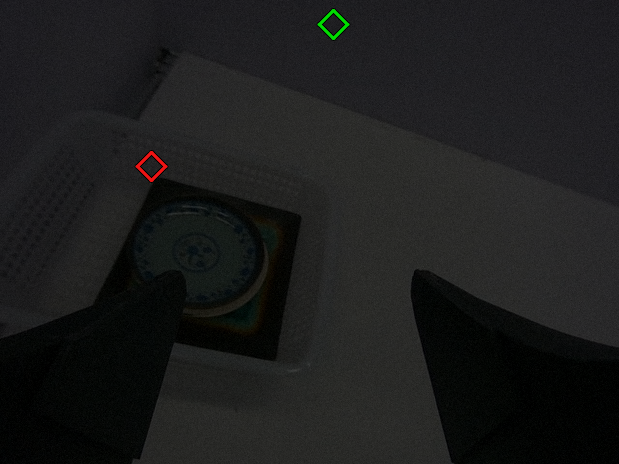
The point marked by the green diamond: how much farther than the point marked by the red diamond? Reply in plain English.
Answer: Close to 12.7 cm.
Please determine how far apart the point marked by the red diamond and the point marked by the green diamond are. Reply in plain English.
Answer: 37.3 cm
